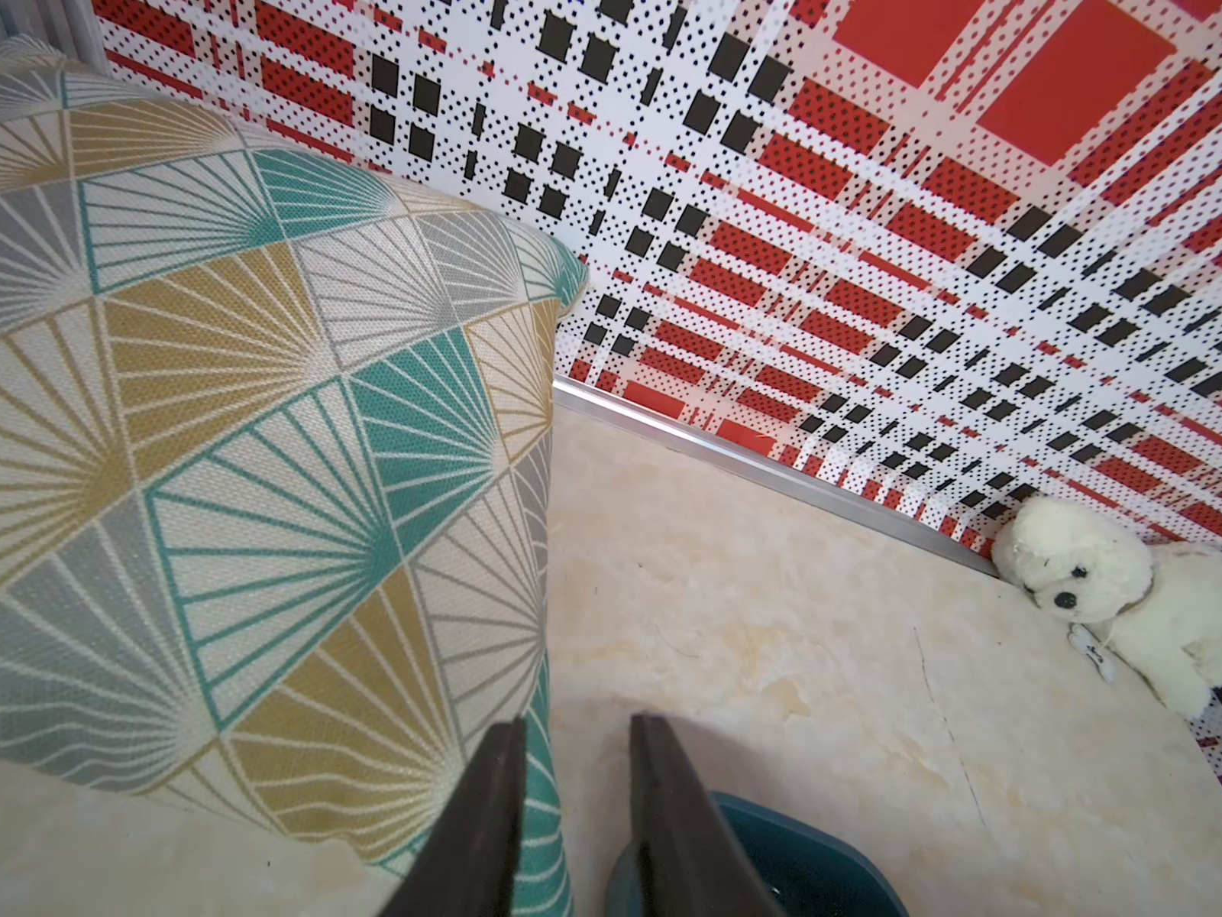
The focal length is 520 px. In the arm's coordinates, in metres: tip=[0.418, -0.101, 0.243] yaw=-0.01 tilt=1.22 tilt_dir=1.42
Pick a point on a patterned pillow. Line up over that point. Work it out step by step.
Patterned pillow: at (151, 436)
Going straight down, the gripper lands at: (404, 868)
Offset right in the image ≈ -0.121 m
Offset up in the image ≈ 0.087 m
Image right, in the arm's axes = (cos(yaw), sin(yaw)) = (cos(-0.01), sin(-0.01)) = (1.000, -0.010)
Image up, in the arm's axes = (-sin(yaw), cos(yaw)) = (0.010, 1.000)
Move = offset right × image right + offset up × image up = -0.121 × (1.000, -0.010) + 0.087 × (0.010, 1.000) = (-0.120, 0.088) m
New position = tip + move = (0.418, -0.101) + (-0.120, 0.088) = (0.298, -0.013) m
Distance to move = √((-0.120)² + 0.088²) = 0.149 m
Lined up to begin with (within 0.02 m)? 0.149 ≥ 0.02, so no
